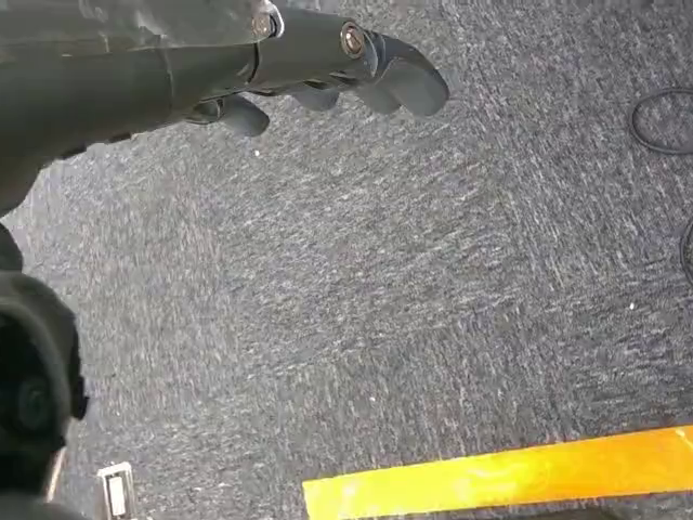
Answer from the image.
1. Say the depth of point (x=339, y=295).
Approx. 0.657 m
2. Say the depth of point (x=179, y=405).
Approx. 0.804 m
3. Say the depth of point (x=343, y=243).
Approx. 0.663 m
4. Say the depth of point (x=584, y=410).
Approx. 0.488 m
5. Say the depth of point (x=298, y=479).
Approx. 0.667 m
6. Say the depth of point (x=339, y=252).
Approx. 0.664 m
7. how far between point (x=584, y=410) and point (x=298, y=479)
Approx. 0.400 m
